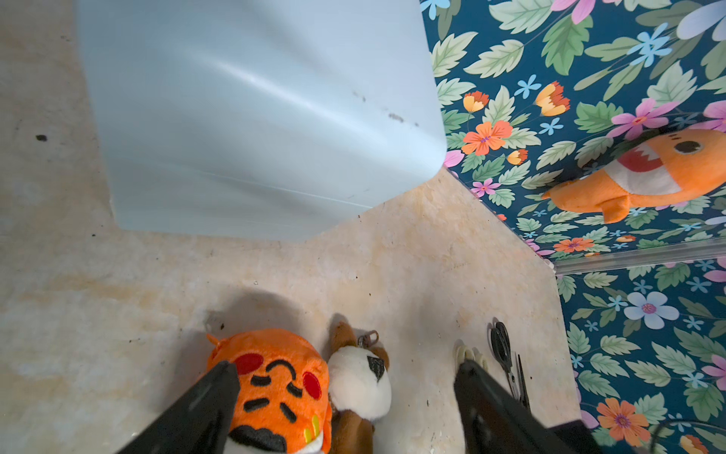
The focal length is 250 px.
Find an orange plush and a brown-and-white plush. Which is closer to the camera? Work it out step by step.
Orange plush: pixel (649, 164), depth ≈ 37.4 cm
Brown-and-white plush: pixel (359, 388), depth ≈ 21.0 cm
Compare the depths: 21.0 < 37.4
Closer: brown-and-white plush
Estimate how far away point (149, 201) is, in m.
0.127
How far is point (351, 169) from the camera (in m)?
0.116
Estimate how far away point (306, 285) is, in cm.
24.5
